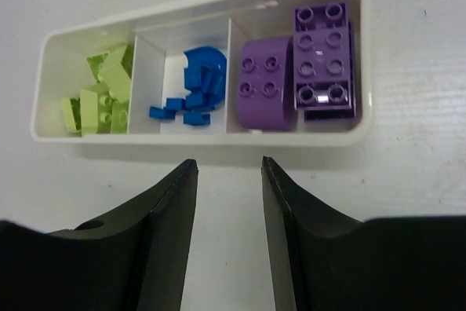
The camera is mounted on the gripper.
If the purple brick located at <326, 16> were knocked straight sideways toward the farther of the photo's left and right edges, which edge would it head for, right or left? left
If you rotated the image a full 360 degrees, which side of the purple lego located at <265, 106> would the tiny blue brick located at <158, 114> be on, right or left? left
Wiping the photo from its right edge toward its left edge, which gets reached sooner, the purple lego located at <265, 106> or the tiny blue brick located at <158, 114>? the purple lego
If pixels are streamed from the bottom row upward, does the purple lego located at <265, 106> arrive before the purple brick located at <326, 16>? yes
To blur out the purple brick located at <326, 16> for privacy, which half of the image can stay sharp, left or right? left
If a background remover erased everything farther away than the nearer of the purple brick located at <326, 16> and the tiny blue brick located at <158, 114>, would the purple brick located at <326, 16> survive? yes
